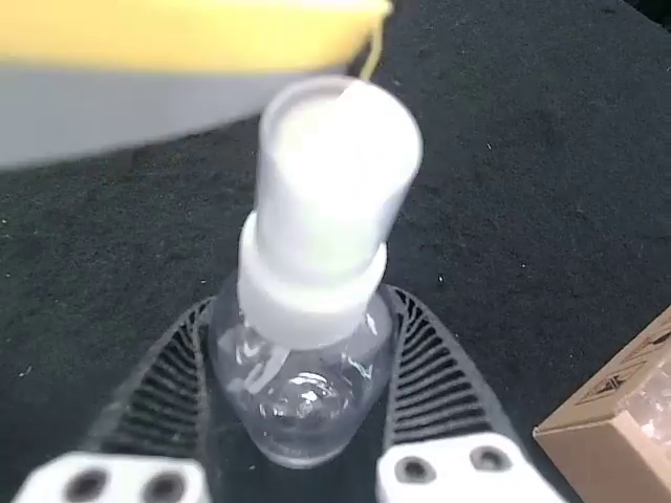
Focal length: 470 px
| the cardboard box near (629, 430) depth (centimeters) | 15 |
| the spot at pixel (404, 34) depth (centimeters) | 30 |
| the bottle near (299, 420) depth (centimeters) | 11 |
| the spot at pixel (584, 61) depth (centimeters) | 31 |
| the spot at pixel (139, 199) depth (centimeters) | 23 |
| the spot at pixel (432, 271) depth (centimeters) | 23 |
